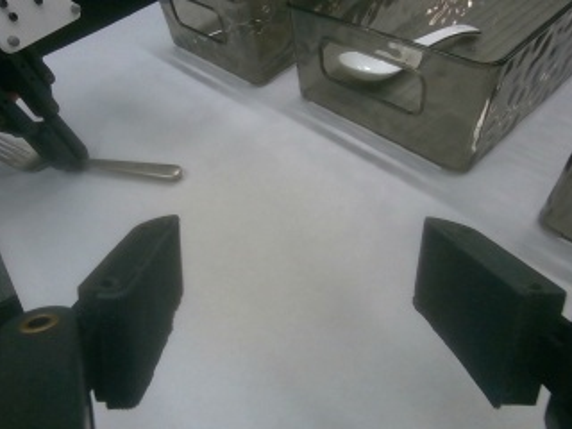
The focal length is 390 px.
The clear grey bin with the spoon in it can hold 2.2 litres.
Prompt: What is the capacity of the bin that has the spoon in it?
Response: The bin with the spoon in it can hold 2.2 litres.

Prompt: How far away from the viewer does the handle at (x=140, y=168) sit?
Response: 293mm

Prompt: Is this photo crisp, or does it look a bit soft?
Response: It looks a bit soft and grainy, with little fine detail.

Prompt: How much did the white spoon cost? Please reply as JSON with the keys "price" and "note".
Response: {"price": null, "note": "The photo doesn't show what the spoon cost, so I can't tell."}

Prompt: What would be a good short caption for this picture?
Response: Robot grippers above a white table

